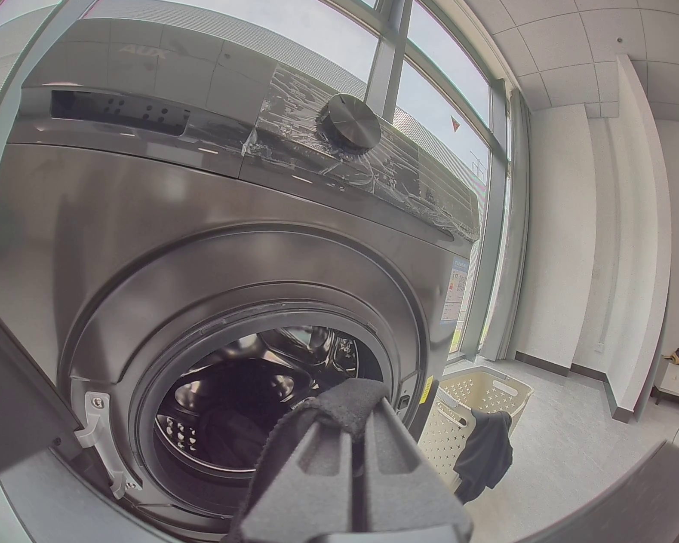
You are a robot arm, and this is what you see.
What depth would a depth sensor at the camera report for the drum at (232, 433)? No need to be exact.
approx. 36 centimetres
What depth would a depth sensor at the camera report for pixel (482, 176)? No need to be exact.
approx. 166 centimetres
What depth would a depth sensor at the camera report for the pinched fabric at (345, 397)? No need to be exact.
approx. 7 centimetres
